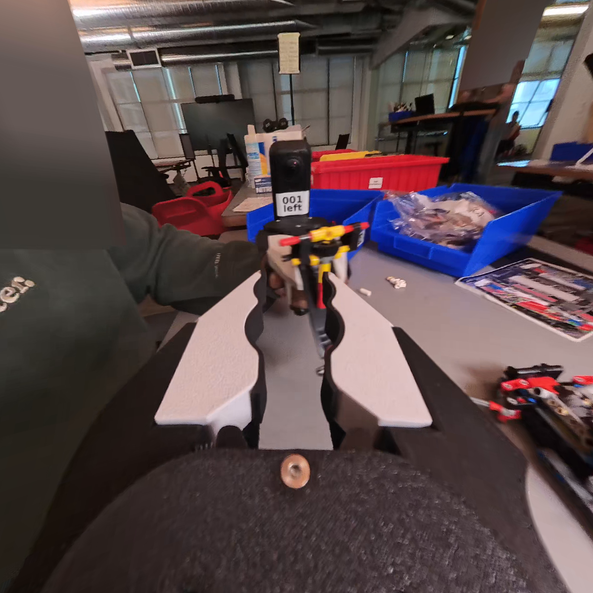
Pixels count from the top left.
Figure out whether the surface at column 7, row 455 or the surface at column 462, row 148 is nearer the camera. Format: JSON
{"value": "surface at column 7, row 455"}

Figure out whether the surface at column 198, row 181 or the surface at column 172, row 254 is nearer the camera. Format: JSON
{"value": "surface at column 172, row 254"}

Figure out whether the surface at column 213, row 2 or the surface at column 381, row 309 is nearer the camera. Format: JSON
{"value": "surface at column 381, row 309"}

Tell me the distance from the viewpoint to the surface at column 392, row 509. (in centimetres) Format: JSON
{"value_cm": 4.5}

